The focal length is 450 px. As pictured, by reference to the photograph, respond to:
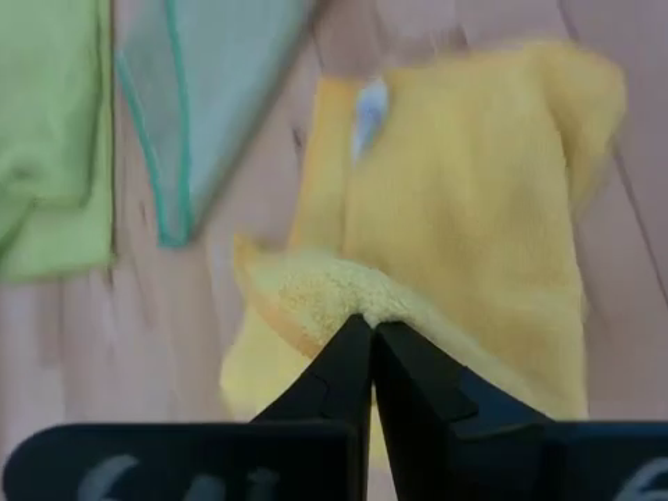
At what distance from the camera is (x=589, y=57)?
204 mm

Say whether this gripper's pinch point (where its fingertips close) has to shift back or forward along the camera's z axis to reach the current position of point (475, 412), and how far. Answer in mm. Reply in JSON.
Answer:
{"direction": "back", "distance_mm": 49}

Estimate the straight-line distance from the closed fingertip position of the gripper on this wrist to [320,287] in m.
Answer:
0.018

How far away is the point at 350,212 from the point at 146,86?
7.18 inches

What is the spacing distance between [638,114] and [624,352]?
0.338 ft

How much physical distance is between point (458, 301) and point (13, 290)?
1.070 ft

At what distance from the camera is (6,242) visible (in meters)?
0.337

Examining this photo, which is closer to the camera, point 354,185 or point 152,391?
point 354,185

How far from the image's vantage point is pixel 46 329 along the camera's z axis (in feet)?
1.036

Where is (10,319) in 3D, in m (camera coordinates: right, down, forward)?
(-0.243, 0.052, 0.331)

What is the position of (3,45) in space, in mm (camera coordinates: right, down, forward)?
(-273, -170, 366)

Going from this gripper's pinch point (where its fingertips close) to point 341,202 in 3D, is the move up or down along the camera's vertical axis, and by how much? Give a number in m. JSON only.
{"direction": "up", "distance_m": 0.045}

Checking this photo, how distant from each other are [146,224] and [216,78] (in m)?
0.104

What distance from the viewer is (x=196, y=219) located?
0.892 ft

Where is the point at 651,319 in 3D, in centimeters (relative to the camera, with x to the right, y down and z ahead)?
(13.1, 2.8, 18.6)

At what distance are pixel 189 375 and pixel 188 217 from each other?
0.094 m

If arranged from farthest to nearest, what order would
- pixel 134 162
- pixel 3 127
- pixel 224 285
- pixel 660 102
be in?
1. pixel 3 127
2. pixel 134 162
3. pixel 224 285
4. pixel 660 102

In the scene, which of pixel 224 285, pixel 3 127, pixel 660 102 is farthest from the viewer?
pixel 3 127

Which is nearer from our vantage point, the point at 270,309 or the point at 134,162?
the point at 270,309

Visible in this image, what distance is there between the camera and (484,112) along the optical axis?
0.690ft

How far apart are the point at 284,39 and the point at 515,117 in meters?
0.144

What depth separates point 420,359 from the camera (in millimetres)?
79

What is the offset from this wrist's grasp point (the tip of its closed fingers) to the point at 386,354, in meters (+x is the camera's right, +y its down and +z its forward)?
(0.002, 0.000, -0.023)

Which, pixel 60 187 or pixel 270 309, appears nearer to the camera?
pixel 270 309

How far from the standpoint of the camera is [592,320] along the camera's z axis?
19.4cm

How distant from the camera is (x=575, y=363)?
181 millimetres

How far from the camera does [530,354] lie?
0.186 meters
